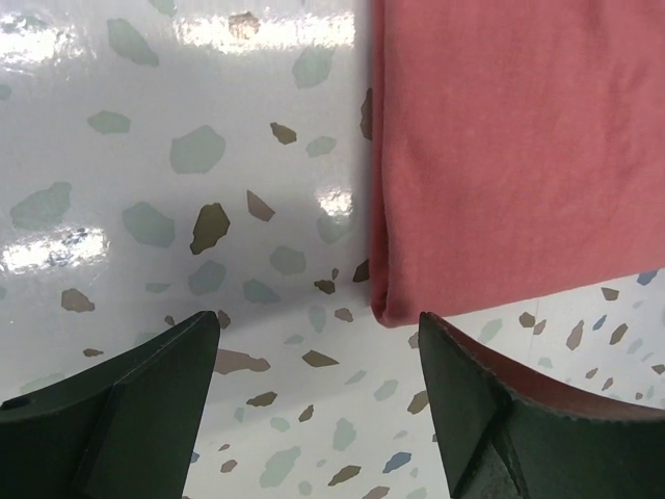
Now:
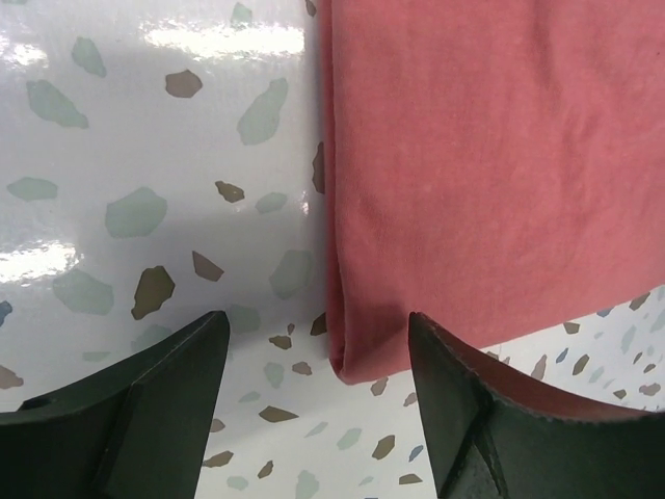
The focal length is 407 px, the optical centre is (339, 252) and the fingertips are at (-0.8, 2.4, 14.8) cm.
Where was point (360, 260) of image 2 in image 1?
[405, 202]
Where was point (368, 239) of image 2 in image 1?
[413, 181]
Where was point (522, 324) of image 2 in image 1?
[561, 277]
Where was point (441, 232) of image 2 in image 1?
[483, 178]
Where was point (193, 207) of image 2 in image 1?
[249, 147]
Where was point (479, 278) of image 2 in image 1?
[520, 227]
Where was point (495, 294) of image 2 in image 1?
[535, 245]
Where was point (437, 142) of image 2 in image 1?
[483, 88]
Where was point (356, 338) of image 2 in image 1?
[399, 281]
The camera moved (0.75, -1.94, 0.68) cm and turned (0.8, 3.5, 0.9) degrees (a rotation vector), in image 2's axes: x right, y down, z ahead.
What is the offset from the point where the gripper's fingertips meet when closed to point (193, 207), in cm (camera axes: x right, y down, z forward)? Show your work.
In image 1: (249, 147)
Lens distortion: small
Corrected for the turn = (249, 147) rotated by (-0.8, -3.5, -0.9) degrees = (221, 153)
Shift in y = 153 − 207 = -54 px
Pixels from centre = 153 − 252 = -99 px
Depth = (focal length × move down − pixels from centre × move ahead) ÷ shift = (407 × (-1.94) − (-99) × 0.68) ÷ (-54) = (-789.58 − (-67.32)) ÷ (-54) = -722.26 ÷ (-54) = 13.4 cm
Right of the camera = (x − centre x) × depth ÷ focal length = (193 − 339) × 13.4 ÷ 407 = -4.8 cm
Down from the camera = (y − centre y) × depth ÷ focal length = (207 − 252) × 13.4 ÷ 407 = -1.5 cm
From the fingertips = (right, down, depth) − fingertips = (-4.8, -1.5, 13.4) − (-0.8, 2.4, 14.8) = (-4.0, -3.9, -1.4) cm
Is that point where the fingertips would close? no
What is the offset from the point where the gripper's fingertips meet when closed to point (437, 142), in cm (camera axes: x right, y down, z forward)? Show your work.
In image 1: (483, 88)
Lens distortion: small
Corrected for the turn = (483, 88) rotated by (-0.8, -3.5, -0.9) degrees = (452, 96)
Shift in y = 96 − 142 = -46 px
Pixels from centre = 96 − 252 = -156 px
Depth = (focal length × move down − pixels from centre × move ahead) ÷ shift = (407 × (-1.94) − (-156) × 0.68) ÷ (-46) = (-789.58 − (-106.08)) ÷ (-46) = -683.5 ÷ (-46) = 14.9 cm
Right of the camera = (x − centre x) × depth ÷ focal length = (437 − 339) × 14.9 ÷ 407 = 3.6 cm
Down from the camera = (y − centre y) × depth ÷ focal length = (142 − 252) × 14.9 ÷ 407 = -4.0 cm
From the fingertips = (right, down, depth) − fingertips = (3.6, -4.0, 14.9) − (-0.8, 2.4, 14.8) = (4.4, -6.4, 0.1) cm
Is that point where the fingertips would close? no
